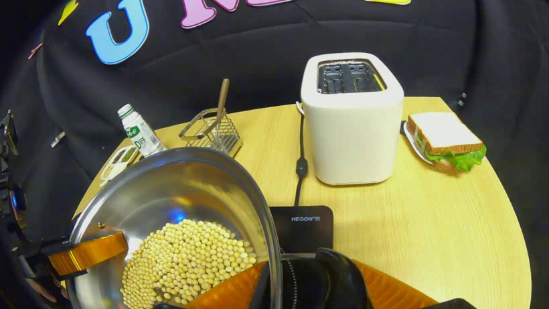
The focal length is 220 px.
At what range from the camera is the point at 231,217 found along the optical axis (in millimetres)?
199

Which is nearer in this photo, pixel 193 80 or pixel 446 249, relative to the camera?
pixel 446 249

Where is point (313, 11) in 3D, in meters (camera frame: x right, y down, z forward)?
(0.091, -0.483, 0.489)

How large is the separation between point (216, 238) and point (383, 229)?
0.21 metres

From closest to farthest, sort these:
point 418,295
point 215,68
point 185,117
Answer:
point 418,295 → point 215,68 → point 185,117

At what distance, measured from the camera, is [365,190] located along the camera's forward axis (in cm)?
29.9

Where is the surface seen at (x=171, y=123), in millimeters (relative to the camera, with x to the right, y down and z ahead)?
(-445, -154, 838)

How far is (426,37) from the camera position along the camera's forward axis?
18.47 inches

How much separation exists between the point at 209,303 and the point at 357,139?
237 millimetres

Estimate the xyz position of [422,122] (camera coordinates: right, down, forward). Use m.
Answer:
(0.260, -0.072, 0.311)

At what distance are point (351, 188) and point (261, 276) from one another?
246 millimetres

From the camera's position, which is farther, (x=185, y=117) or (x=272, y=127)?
(x=185, y=117)

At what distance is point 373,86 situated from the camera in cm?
24.1

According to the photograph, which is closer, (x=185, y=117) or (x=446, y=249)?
(x=446, y=249)

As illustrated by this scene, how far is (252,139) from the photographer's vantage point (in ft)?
1.64

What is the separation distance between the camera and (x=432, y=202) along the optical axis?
0.786ft

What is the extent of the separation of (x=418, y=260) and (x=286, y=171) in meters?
0.27

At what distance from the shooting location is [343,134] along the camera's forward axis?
24.4 cm

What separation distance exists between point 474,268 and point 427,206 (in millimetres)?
129

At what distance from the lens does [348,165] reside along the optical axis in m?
0.28

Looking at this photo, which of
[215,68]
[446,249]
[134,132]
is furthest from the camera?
[215,68]

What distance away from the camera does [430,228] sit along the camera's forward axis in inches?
8.33

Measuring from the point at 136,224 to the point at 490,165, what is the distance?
561 mm
